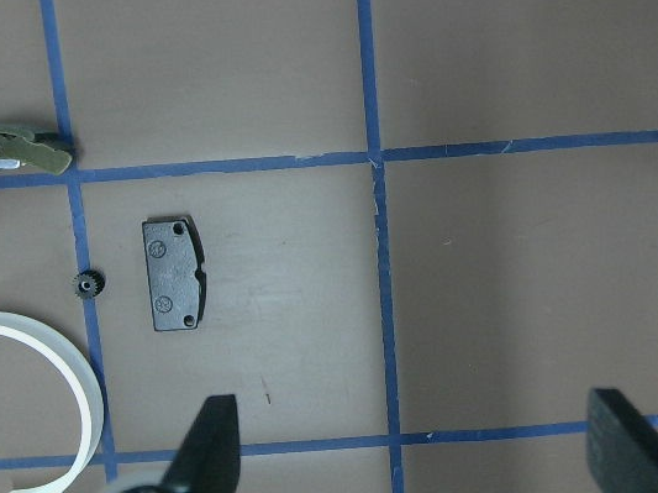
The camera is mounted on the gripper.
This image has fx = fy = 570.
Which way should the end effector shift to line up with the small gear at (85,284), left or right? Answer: Left
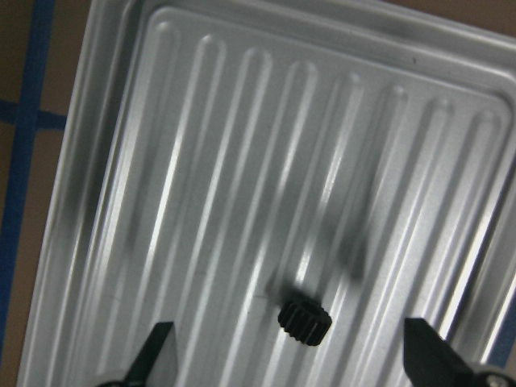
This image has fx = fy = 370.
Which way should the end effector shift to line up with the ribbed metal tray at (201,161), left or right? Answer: Left
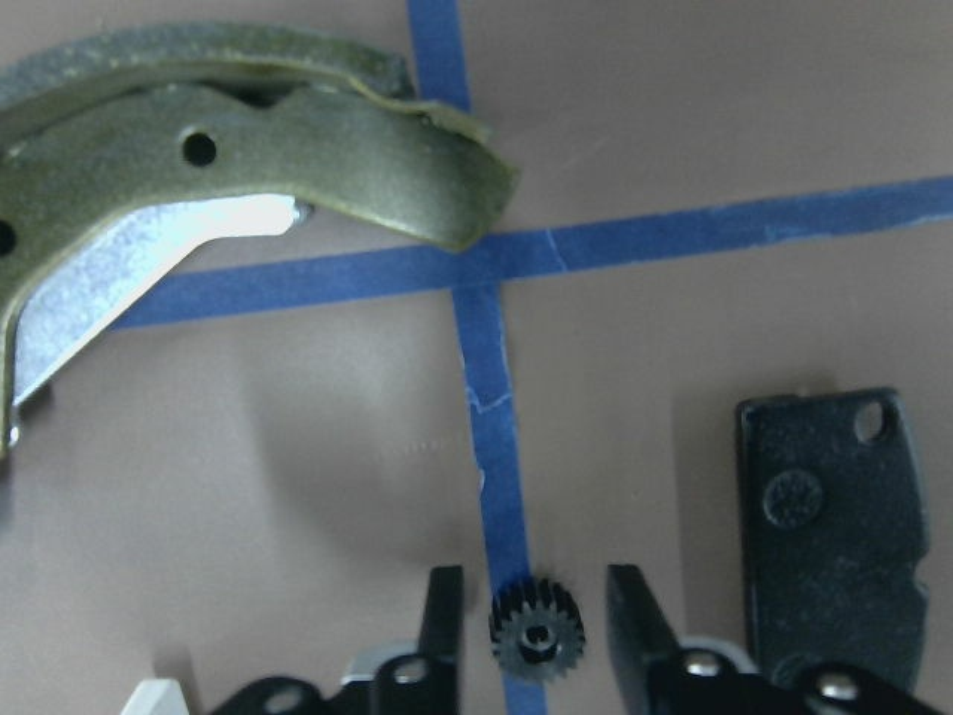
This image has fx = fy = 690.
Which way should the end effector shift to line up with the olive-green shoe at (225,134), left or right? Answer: Left
